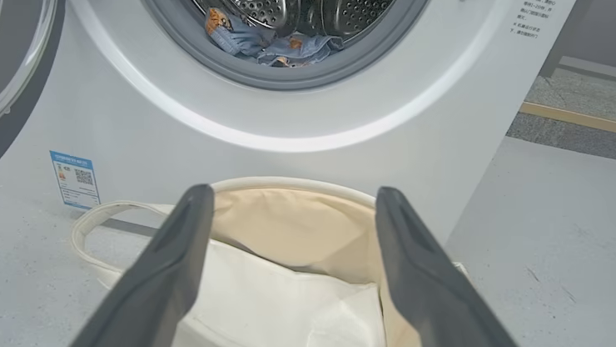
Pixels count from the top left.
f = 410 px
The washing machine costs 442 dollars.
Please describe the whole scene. A white front-loading washing machine stands on a pale grey floor, with some blue patterned fabric in its drum. A cream and white fabric basket sits in front of it, and two dark gripper fingers reach in from the bottom of the view.
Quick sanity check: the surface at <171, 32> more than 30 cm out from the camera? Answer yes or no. yes
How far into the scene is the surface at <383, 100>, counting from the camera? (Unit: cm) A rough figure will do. 49
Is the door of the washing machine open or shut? The washing machine door is open.
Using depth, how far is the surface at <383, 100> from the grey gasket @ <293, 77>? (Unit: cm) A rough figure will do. 11
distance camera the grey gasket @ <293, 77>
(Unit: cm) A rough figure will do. 49
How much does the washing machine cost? 442 dollars
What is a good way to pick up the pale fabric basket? Grip it by its loop handle.
